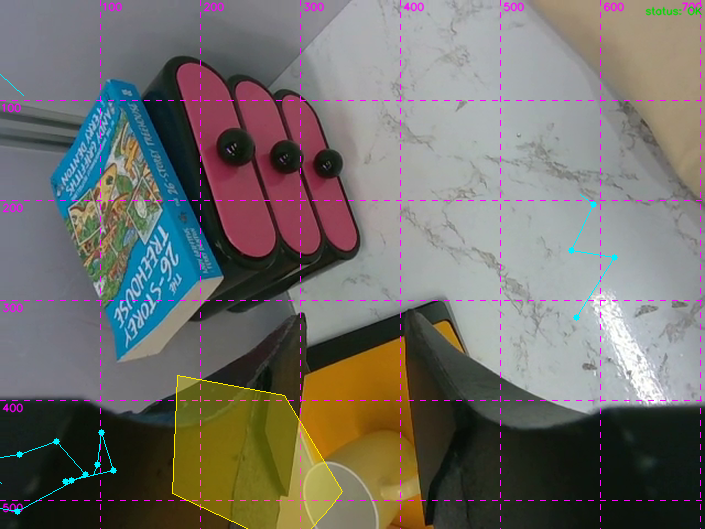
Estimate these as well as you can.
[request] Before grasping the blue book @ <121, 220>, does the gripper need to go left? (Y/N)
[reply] Y
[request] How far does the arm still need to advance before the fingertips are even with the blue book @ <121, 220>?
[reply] 17.2 cm
